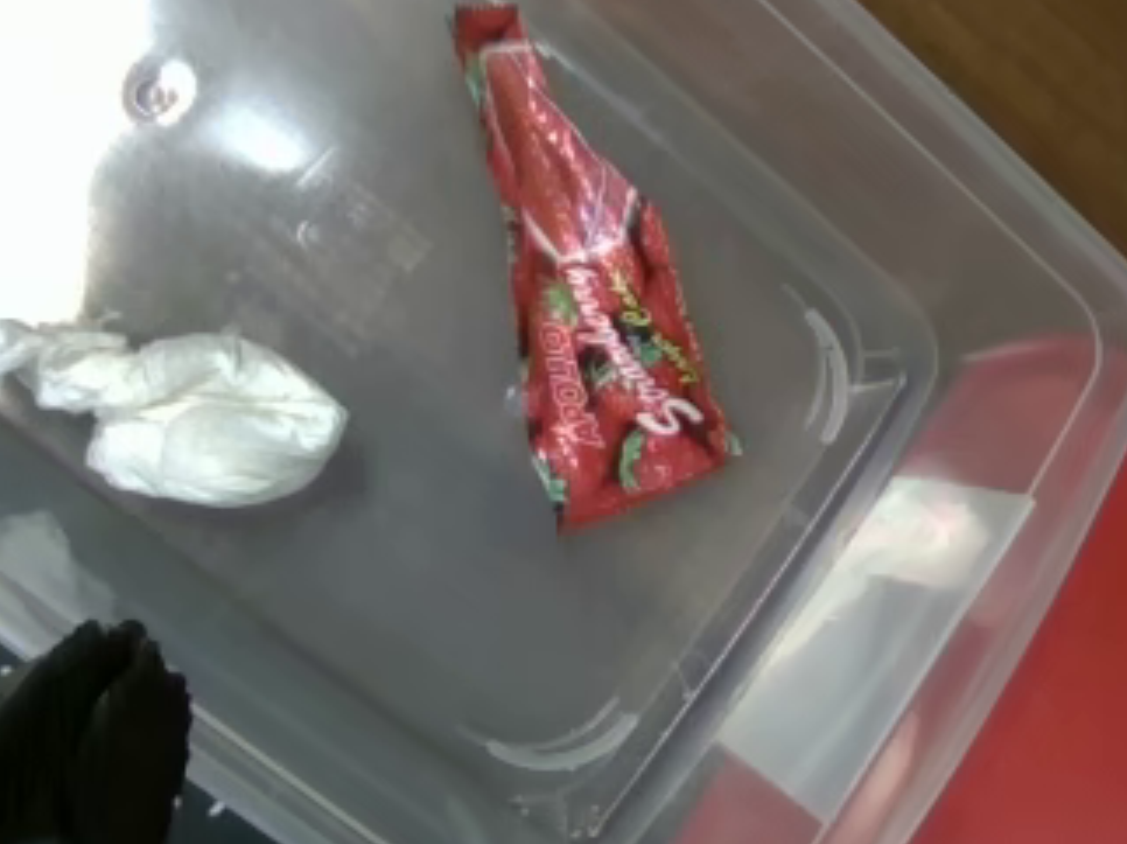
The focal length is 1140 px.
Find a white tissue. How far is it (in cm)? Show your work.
Location: (215, 422)
Edges: (138, 490), (147, 344)
Size in the image = √((147 − 138)² + (490 − 344)²) = 146 px
Physical size ≈ 3.2 cm
Depth = focal length × physical size / size in the image = 1140 × 3.2 / 146 = 25.0 cm
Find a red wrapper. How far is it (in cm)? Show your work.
Location: (621, 404)
Edges: (483, 9), (652, 499)
Size in the image = √((652 − 483)² + (499 − 9)²) = 518 px
Physical size ≈ 13.5 cm
Depth = focal length × physical size / size in the image = 1140 × 13.5 / 518 = 29.7 cm
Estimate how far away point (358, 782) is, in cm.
26.3
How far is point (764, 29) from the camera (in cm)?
26.1
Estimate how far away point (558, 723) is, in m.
0.290
